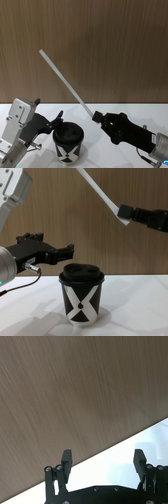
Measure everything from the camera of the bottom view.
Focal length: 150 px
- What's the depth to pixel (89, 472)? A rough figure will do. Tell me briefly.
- Approximately 378 mm.
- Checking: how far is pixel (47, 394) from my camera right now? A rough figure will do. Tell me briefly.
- Its depth is about 345 mm.
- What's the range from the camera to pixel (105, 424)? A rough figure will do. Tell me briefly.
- Roughly 420 mm from the viewpoint.
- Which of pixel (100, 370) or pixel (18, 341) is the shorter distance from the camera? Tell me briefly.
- That would be pixel (18, 341).
